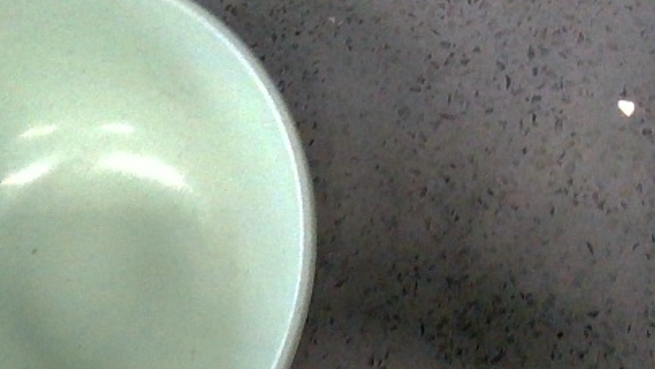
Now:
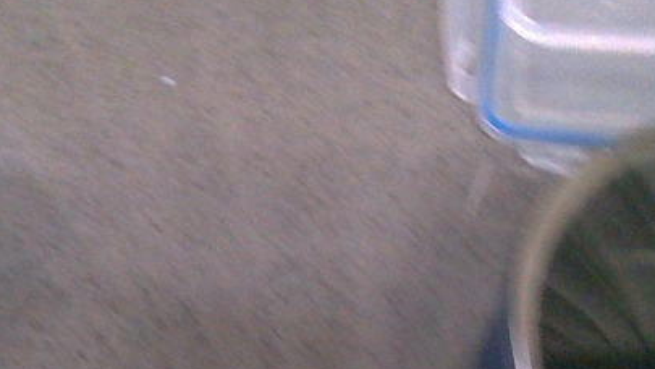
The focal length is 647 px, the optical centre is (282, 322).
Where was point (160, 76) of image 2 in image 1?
out of view
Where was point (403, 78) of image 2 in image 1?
out of view
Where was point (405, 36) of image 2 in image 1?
out of view
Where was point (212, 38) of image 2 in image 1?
out of view
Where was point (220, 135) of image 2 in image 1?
out of view
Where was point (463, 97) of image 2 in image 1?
out of view
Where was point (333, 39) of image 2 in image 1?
out of view
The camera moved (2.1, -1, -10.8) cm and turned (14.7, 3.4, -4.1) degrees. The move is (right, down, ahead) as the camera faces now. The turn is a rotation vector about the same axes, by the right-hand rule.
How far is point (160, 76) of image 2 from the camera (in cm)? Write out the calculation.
In image 1: out of view, so can't triangulate
Depth by eye: about 37.9 cm
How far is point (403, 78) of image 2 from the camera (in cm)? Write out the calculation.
In image 1: out of view, so can't triangulate
Depth by eye: about 36.3 cm
